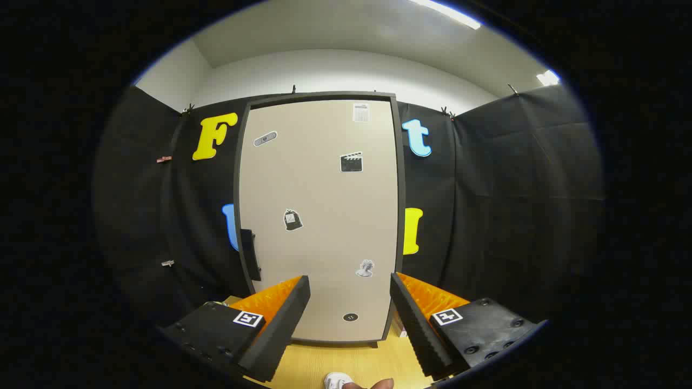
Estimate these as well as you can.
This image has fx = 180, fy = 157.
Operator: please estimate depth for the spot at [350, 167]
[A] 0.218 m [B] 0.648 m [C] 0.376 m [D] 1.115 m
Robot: [C]
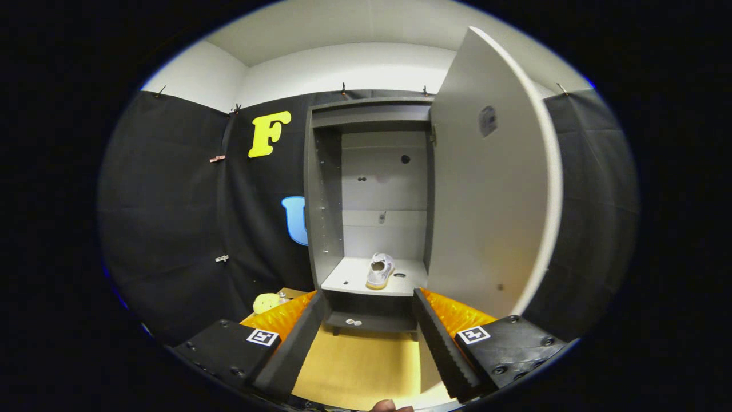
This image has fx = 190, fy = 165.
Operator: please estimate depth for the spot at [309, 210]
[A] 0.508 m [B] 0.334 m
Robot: [A]
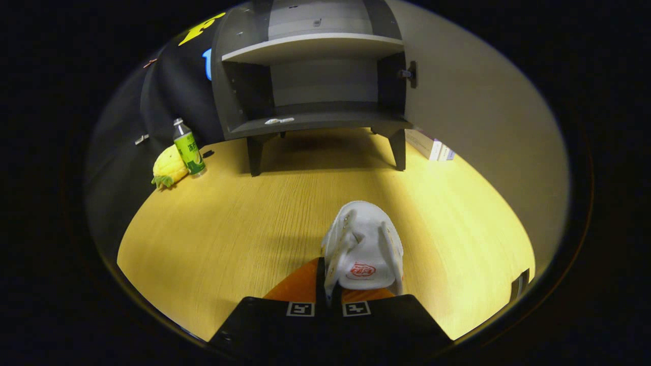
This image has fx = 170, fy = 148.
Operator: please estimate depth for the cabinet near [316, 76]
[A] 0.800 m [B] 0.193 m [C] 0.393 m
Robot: [C]
